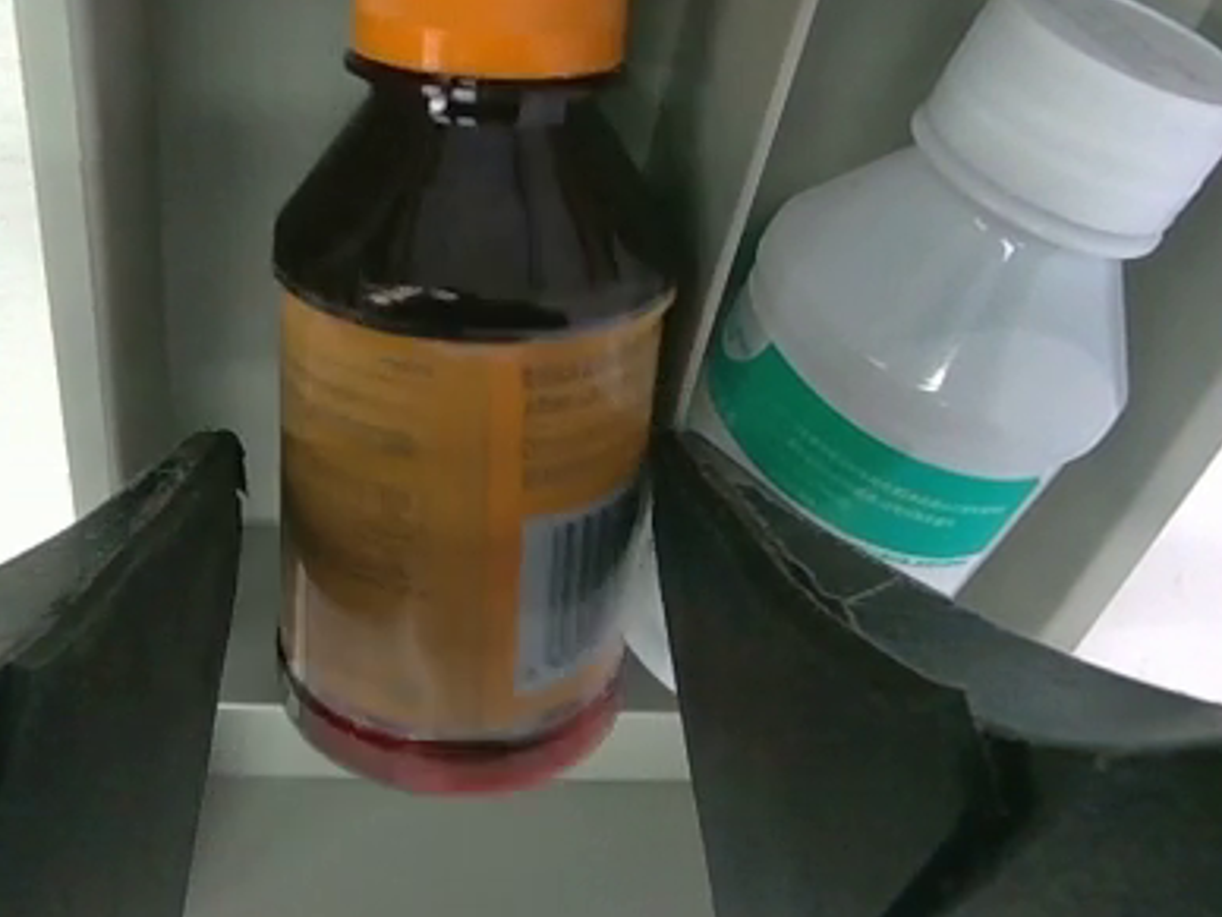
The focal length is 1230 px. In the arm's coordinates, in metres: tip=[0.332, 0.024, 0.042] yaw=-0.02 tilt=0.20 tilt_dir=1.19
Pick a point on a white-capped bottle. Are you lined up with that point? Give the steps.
White-capped bottle: pixel (940, 345)
Going straight down, the gripper lands at: (448, 455)
Error right in the picture ~ 0.054 m
Error up in the picture ~ 0.020 m
Picture right, in the arm's axes = (cos(yaw), sin(yaw)) = (cos(-0.02), sin(-0.02)) = (1.000, -0.020)
Picture up, in the arm's axes = (-sin(yaw), cos(yaw)) = (0.020, 1.000)
Move = error right * picture right + error up * picture up = 0.054 * (1.000, -0.020) + 0.020 * (0.020, 1.000) = (0.054, 0.019) m
Target = tip + move = (0.332, 0.024) + (0.054, 0.019) = (0.386, 0.043) m
Length of the move = sqrt(0.054**2 + 0.019**2) = 0.057 m
Lined up (within 0.02 m)? 0.057 >= 0.02, so no
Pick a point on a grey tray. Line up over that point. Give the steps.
Grey tray: pixel (86, 29)
Going straight down, the gripper lands at: (448, 455)
Error right in the picture ~ -0.033 m
Error up in the picture ~ 0.057 m
Picture right, in the arm's axes = (cos(yaw), sin(yaw)) = (cos(-0.02), sin(-0.02)) = (1.000, -0.020)
Picture up, in the arm's axes = (-sin(yaw), cos(yaw)) = (0.020, 1.000)
Move = error right * picture right + error up * picture up = -0.033 * (1.000, -0.020) + 0.057 * (0.020, 1.000) = (-0.032, 0.058) m
Target = tip + move = (0.332, 0.024) + (-0.032, 0.058) = (0.300, 0.082) m
Length of the move = sqrt((-0.032)**2 + 0.058**2) = 0.066 m
Lined up before moving (within 0.02 m)? 0.066 >= 0.02, so no
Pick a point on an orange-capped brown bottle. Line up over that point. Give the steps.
Orange-capped brown bottle: pixel (470, 345)
Going straight down, the gripper lands at: (448, 455)
Error right in the picture ~ 0.001 m
Error up in the picture ~ 0.028 m
Picture right, in the arm's axes = (cos(yaw), sin(yaw)) = (cos(-0.02), sin(-0.02)) = (1.000, -0.020)
Picture up, in the arm's axes = (-sin(yaw), cos(yaw)) = (0.020, 1.000)
Move = error right * picture right + error up * picture up = 0.001 * (1.000, -0.020) + 0.028 * (0.020, 1.000) = (0.002, 0.028) m
Target = tip + move = (0.332, 0.024) + (0.002, 0.028) = (0.334, 0.052) m
Length of the move = sqrt(0.002**2 + 0.028**2) = 0.028 m
Lined up before moving (within 0.02 m)? 0.028 >= 0.02, so no
